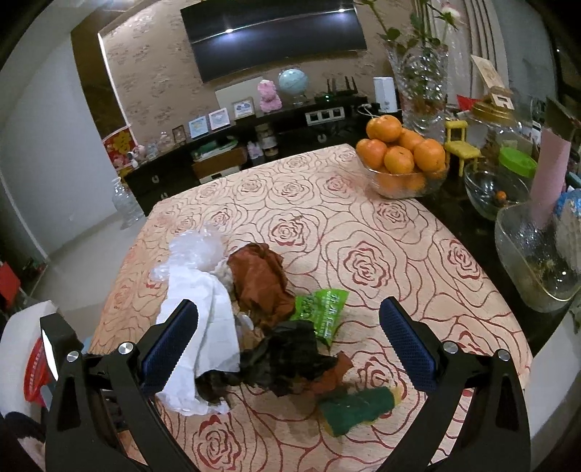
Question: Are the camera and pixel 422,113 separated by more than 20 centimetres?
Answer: yes

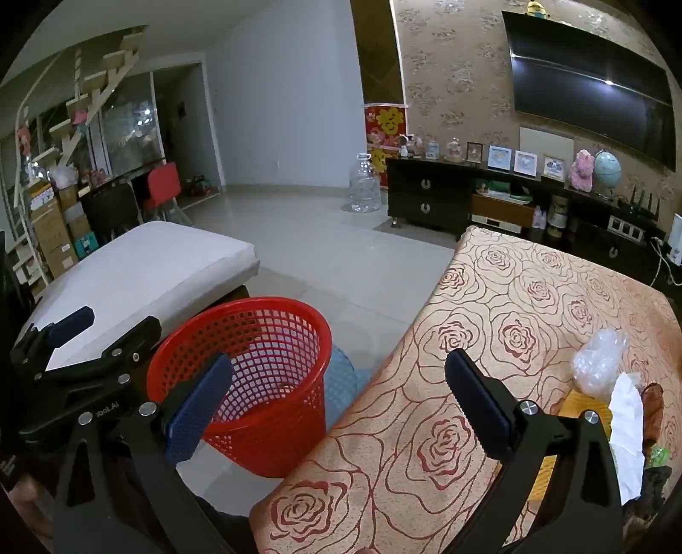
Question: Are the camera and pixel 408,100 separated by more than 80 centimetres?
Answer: yes

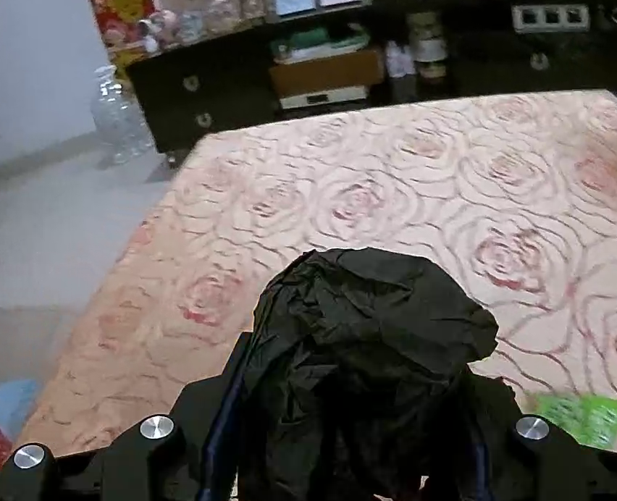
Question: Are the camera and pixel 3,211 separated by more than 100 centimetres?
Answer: yes

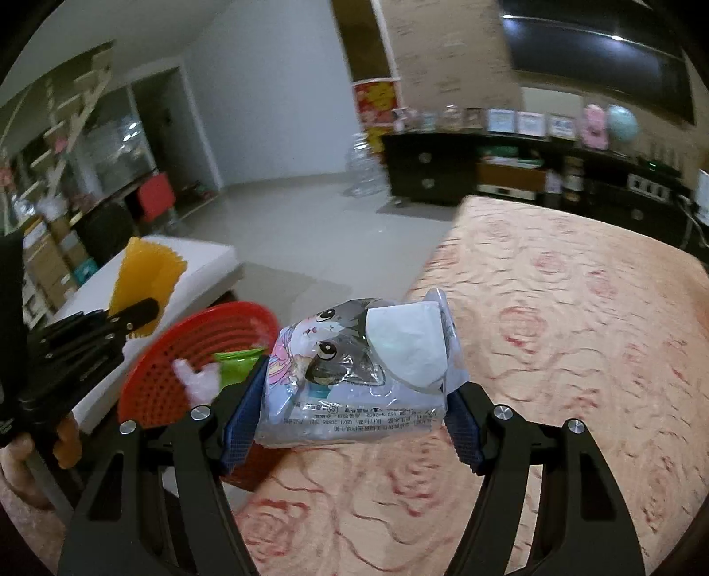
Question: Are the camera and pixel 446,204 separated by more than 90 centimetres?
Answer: yes

